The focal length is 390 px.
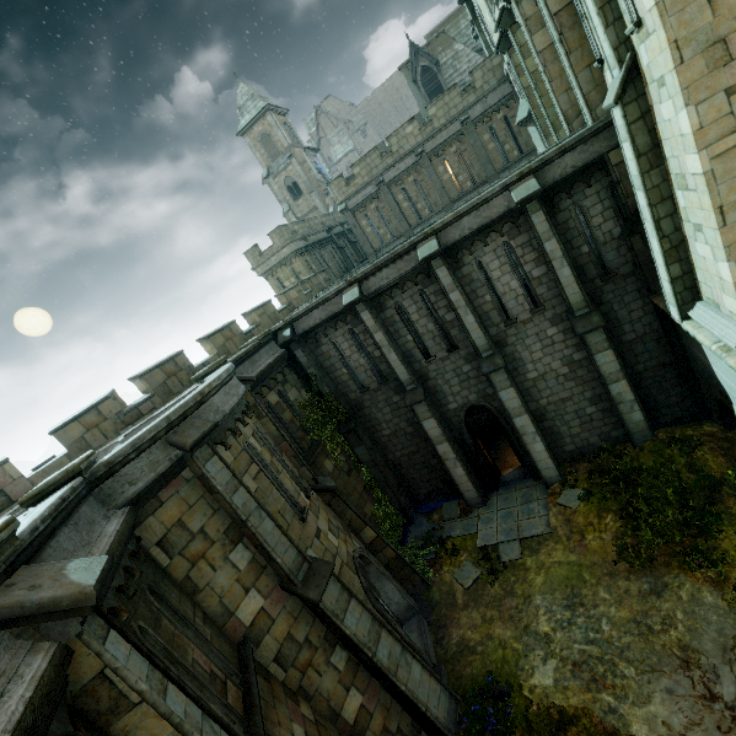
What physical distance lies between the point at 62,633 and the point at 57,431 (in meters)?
12.8

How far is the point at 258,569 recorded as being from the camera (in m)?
8.52

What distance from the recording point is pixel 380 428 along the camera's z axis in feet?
56.0

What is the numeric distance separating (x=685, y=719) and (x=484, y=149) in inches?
1055

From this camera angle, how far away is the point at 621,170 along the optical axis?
428 inches

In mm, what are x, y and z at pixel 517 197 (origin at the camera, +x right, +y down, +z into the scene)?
(4346, -4948, 11340)

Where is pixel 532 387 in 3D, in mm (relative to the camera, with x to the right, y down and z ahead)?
(6036, 719, 14300)

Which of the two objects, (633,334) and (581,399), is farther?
(581,399)

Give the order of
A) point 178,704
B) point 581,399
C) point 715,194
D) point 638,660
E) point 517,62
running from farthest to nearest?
point 517,62, point 581,399, point 638,660, point 715,194, point 178,704

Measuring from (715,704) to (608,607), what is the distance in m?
2.64

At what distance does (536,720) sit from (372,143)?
83.9m

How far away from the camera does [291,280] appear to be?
3142cm

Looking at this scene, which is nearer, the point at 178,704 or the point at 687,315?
the point at 178,704

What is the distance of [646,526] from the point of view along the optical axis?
35.3 feet

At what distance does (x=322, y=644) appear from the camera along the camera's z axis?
895cm

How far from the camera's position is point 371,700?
9276mm

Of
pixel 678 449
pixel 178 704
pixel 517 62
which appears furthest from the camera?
pixel 517 62

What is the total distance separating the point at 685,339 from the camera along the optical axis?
455 inches

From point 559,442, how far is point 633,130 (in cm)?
1029

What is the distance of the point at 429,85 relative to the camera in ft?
152

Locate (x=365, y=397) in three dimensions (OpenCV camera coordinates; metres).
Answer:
(-0.10, 1.25, 16.70)

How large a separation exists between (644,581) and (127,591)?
11.8 meters

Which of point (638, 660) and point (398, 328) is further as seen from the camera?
point (398, 328)
